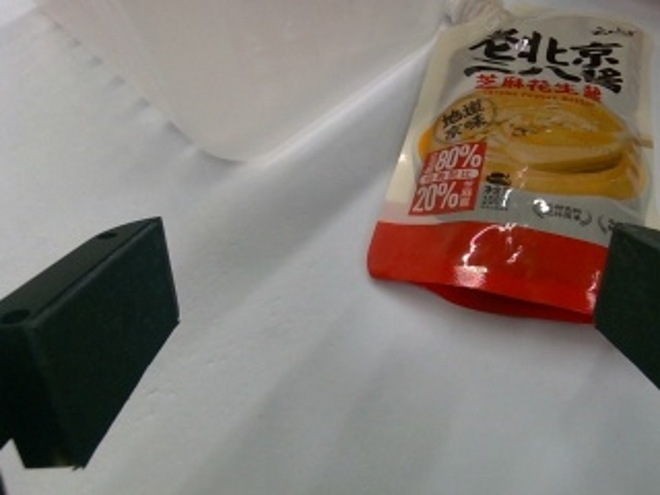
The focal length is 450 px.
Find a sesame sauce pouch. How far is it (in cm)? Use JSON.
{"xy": [526, 155], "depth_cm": 14.9}
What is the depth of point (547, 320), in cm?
14.0
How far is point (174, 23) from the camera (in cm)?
12.6
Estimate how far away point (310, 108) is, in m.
0.181
